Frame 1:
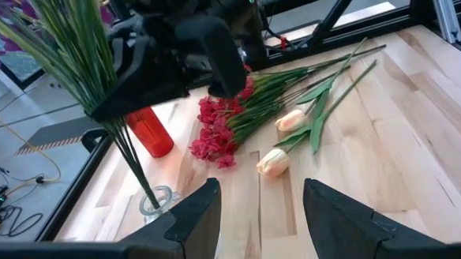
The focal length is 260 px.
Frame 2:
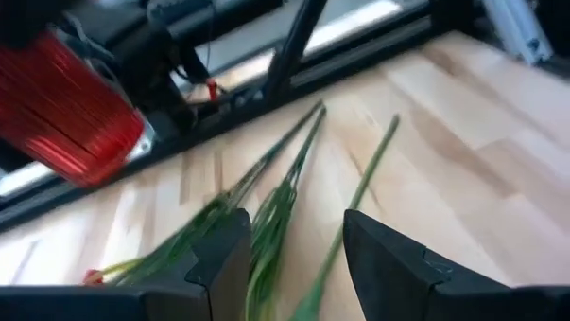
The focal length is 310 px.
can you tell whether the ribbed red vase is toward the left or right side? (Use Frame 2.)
left

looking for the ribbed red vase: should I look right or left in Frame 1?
left

